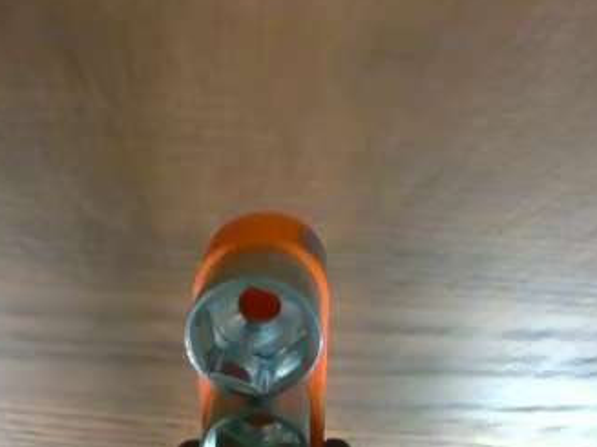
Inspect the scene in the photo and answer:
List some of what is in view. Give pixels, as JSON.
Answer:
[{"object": "orange socket rail", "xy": [258, 252]}]

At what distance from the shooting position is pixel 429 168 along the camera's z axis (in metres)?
0.125

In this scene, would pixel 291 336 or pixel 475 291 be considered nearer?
pixel 291 336

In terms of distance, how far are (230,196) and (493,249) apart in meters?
0.059

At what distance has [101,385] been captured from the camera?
133mm

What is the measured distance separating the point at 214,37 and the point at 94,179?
0.037m

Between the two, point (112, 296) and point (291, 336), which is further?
point (112, 296)

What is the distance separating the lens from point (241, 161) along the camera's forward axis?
0.120 metres

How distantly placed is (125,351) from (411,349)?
0.066 metres

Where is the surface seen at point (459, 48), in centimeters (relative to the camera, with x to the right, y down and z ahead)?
(3.1, -3.4, 11.8)

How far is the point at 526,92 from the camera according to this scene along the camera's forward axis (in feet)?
0.400

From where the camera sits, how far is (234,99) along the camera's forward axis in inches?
4.59

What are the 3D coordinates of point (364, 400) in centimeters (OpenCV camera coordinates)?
(1.6, 4.3, 14.1)

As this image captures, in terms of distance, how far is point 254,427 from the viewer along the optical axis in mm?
77

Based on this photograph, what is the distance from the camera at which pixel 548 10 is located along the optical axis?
0.117 m

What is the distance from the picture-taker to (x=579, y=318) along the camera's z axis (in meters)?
0.139

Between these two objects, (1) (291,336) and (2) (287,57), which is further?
(2) (287,57)

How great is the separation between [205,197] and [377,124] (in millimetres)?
38
